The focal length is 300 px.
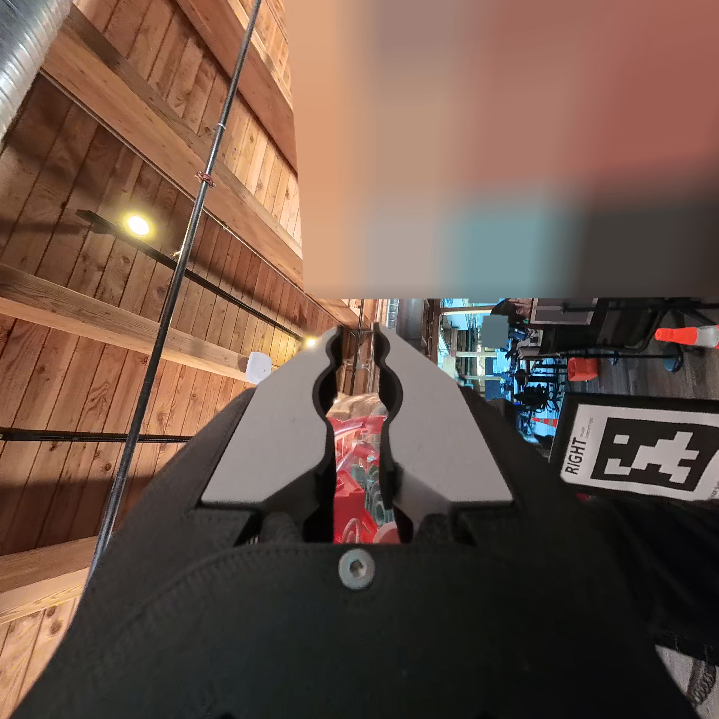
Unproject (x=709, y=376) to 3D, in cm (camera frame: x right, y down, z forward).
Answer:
(233.5, 11.4, 201.1)

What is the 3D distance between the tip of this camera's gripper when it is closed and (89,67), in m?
2.392

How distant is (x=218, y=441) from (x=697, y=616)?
0.344 m

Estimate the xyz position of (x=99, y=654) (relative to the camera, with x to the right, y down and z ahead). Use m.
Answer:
(-0.037, 0.042, 0.042)

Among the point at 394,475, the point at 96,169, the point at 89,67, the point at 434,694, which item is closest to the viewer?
the point at 434,694

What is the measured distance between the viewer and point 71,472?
1684 millimetres

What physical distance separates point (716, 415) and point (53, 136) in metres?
2.737

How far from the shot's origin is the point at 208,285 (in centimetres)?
241.0

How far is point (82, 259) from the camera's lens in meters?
1.712

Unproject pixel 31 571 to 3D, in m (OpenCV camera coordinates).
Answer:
(-1.481, 0.955, 1.361)

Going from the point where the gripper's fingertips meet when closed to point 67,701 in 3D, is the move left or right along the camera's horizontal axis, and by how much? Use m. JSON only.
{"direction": "left", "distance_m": 0.037}

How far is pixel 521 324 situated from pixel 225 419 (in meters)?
3.153

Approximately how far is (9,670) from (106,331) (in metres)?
1.721

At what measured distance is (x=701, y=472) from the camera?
1.644 ft

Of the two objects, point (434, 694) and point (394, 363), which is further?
point (394, 363)

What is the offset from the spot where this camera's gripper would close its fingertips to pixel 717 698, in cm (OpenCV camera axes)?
(220.3, 210.3, 170.6)

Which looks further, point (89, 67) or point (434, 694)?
point (89, 67)

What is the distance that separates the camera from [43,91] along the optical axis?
61.28 inches

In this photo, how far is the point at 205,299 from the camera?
2453 mm

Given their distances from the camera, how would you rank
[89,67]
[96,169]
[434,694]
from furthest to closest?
[96,169] → [89,67] → [434,694]

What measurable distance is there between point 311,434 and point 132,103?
2466mm

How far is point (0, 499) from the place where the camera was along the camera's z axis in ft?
4.737

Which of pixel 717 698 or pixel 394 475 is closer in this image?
pixel 394 475

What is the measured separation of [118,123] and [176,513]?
2.625 m

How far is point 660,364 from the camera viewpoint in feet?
8.538

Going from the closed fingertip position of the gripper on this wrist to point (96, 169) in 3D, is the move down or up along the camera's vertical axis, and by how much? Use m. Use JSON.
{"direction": "up", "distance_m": 1.097}

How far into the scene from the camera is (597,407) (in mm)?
500
